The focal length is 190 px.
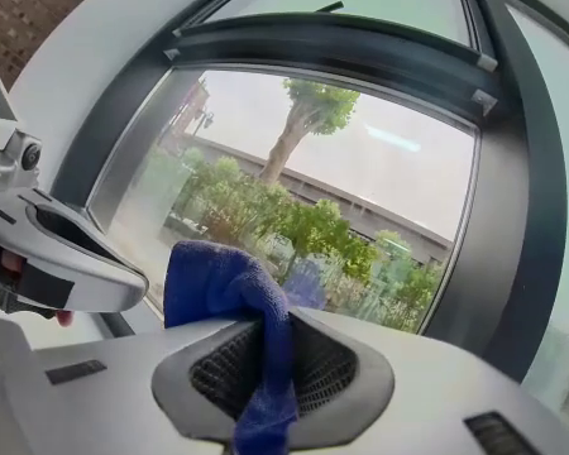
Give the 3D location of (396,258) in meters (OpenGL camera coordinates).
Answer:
(0.167, -0.048, -0.263)

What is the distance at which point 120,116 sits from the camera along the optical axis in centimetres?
42.2

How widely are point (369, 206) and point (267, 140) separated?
233mm

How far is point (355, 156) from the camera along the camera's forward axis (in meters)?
0.30

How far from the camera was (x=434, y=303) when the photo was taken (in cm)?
22.3

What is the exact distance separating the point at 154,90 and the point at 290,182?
573 mm

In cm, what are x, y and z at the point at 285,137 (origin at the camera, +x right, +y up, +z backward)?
(0.2, 17.6, -34.6)

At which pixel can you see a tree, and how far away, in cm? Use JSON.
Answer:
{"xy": [310, 110], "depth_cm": 33.1}

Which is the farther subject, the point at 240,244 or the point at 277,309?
the point at 240,244

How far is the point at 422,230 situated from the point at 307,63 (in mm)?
392

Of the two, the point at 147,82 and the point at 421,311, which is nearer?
the point at 421,311

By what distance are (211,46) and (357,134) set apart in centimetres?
47.2

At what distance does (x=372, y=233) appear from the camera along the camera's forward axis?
280 millimetres

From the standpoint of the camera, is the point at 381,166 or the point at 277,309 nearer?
the point at 277,309

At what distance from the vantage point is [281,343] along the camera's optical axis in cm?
9.1

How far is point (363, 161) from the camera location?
0.29 m

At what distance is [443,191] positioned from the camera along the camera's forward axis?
0.794 feet

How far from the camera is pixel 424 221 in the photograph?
0.25m
